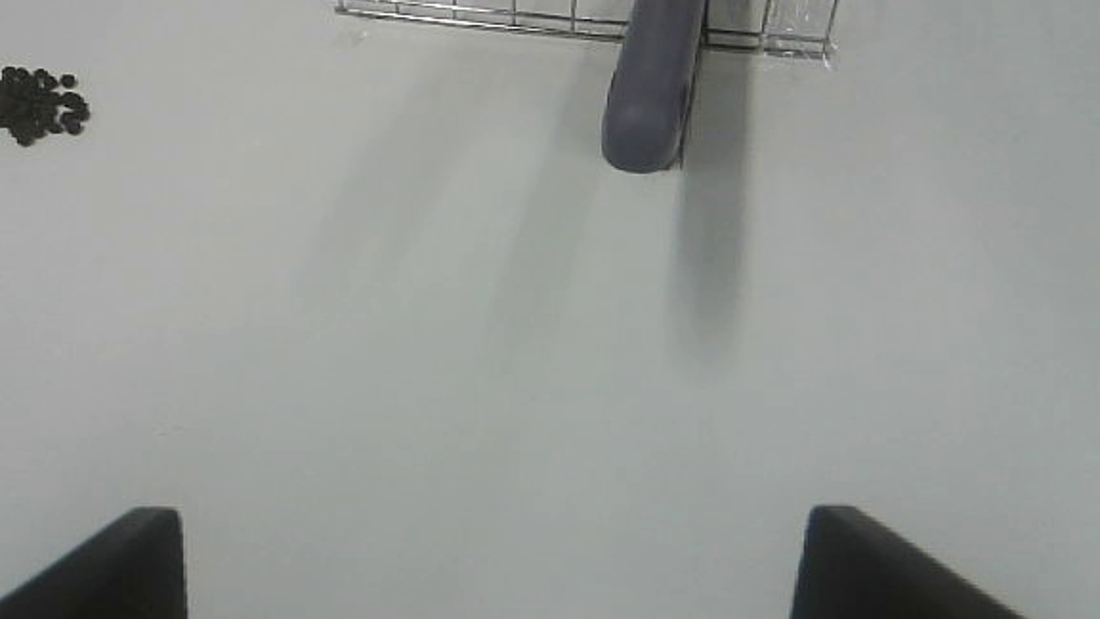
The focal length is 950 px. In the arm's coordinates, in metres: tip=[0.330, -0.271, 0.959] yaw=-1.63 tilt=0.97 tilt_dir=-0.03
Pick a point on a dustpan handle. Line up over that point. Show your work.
Dustpan handle: pixel (652, 83)
Going straight down, the gripper lands: below the image
Error right in the image ≈ 0.057 m
Error up in the image ≈ 0.213 m
Image right, in the arm's axes = (cos(yaw), sin(yaw)) = (cos(-1.63), sin(-1.63)) = (-0.059, -0.998)
Image up, in the arm's axes = (-sin(yaw), cos(yaw)) = (0.998, -0.059)
Move = error right × image right + error up × image up = 0.057 × (-0.059, -0.998) + 0.213 × (0.998, -0.059) = (0.209, -0.069) m
New position = tip + move = (0.330, -0.271) + (0.209, -0.069) = (0.539, -0.340) m
Length of the move = √(0.209² + (-0.069)²) = 0.220 m
Lined up to begin with (within 0.02 m)? 0.220 ≥ 0.02, so no
